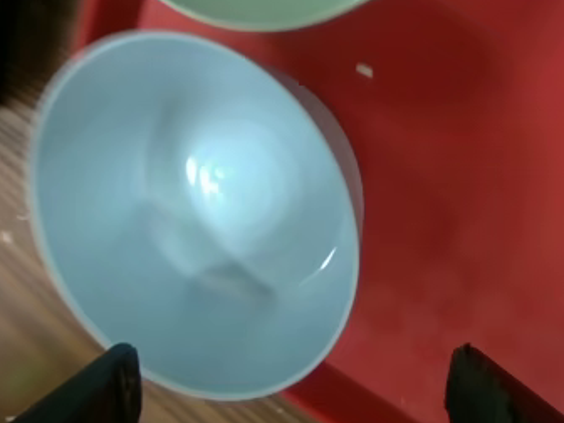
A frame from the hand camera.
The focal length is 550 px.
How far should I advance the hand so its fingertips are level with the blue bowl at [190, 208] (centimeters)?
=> 12.5cm.
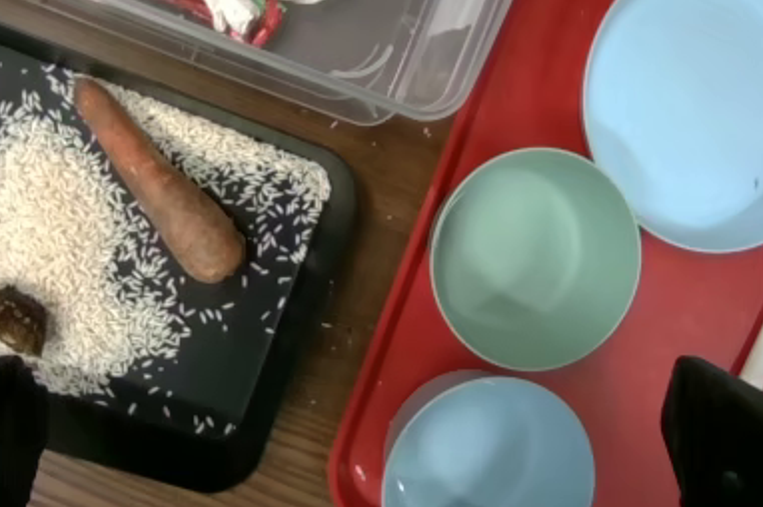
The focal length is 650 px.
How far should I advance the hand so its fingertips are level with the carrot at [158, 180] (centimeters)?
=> 21.9cm.
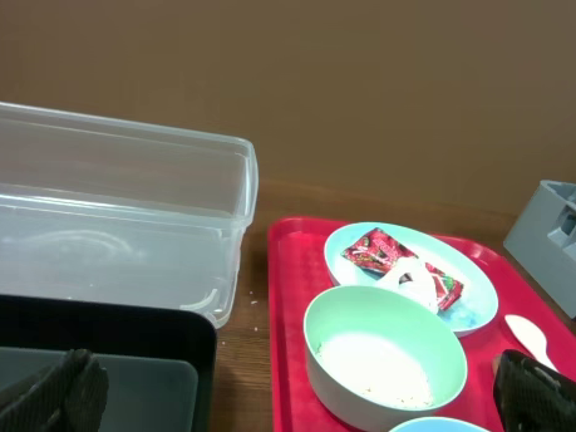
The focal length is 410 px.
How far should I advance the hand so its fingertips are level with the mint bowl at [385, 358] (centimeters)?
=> 18.2cm.
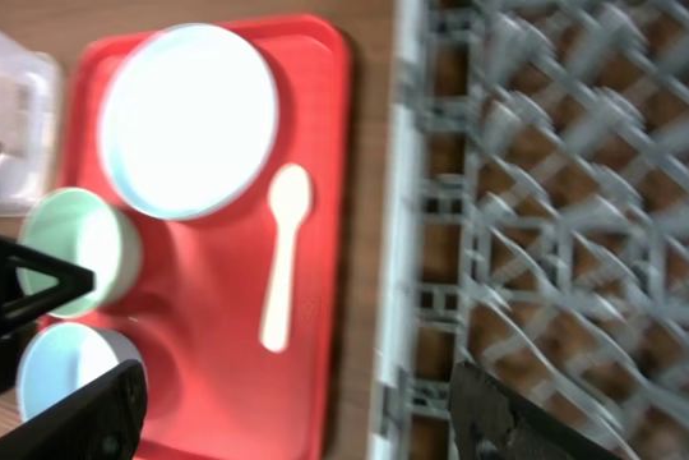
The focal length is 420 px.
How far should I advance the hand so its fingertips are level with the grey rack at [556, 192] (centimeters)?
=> 20.5cm.
